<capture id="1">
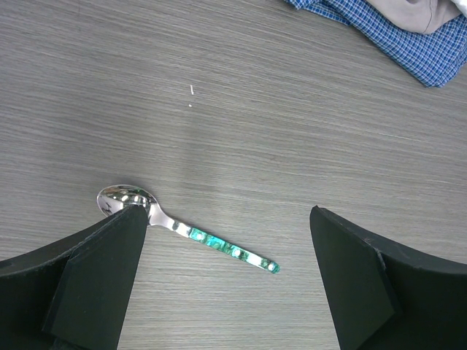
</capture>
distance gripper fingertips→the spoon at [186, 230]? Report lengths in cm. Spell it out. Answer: seventeen centimetres
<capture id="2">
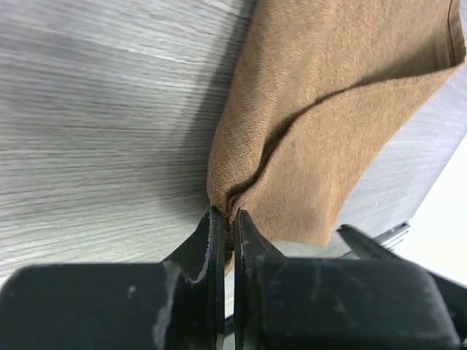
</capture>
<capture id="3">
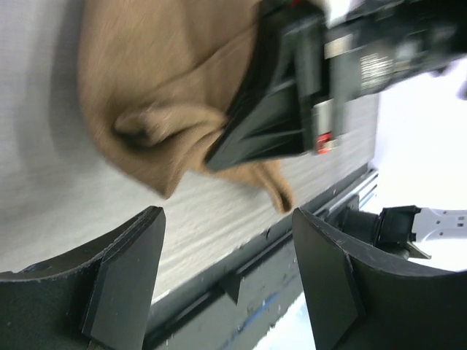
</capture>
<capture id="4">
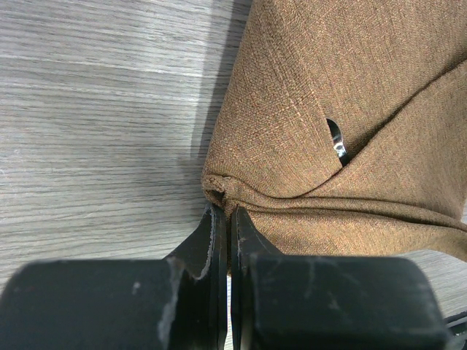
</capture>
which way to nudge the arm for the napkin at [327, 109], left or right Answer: right
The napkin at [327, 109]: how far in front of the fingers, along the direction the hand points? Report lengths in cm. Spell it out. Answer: five centimetres
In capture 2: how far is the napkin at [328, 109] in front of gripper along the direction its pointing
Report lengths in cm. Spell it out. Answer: nine centimetres
